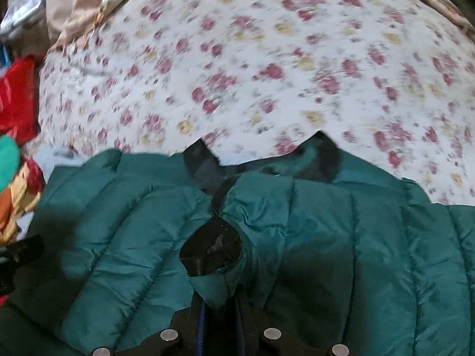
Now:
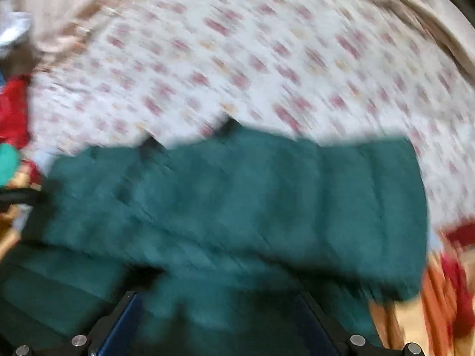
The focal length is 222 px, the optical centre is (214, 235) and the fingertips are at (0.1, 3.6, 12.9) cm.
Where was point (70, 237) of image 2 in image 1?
[84, 336]
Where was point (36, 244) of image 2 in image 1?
[42, 329]
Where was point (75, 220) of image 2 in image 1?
[90, 302]
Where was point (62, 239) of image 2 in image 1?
[72, 336]
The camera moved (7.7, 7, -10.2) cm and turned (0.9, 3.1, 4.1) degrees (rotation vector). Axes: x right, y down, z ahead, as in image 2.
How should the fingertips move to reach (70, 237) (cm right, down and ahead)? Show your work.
Match in image 1: (84, 336)
Lens distortion: too large to triangulate
Depth by eye ~ 21.1 cm
Right of the camera ~ -16.1 cm
Down from the camera ~ 0.2 cm
From the fingertips = (right, down, depth) - fingertips = (-16.1, 0.2, 21.1) - (0.1, 3.6, 12.9) = (-16.2, -3.4, 8.2) cm
Is that point where the fingertips would close? no
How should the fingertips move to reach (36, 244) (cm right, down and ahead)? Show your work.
Match in image 1: (42, 329)
Lens distortion: too large to triangulate
Depth by eye ~ 21.3 cm
Right of the camera ~ -22.5 cm
Down from the camera ~ 1.1 cm
From the fingertips = (right, down, depth) - fingertips = (-22.5, 1.1, 21.3) - (0.1, 3.6, 12.9) = (-22.6, -2.5, 8.4) cm
Is that point where the fingertips would close? no
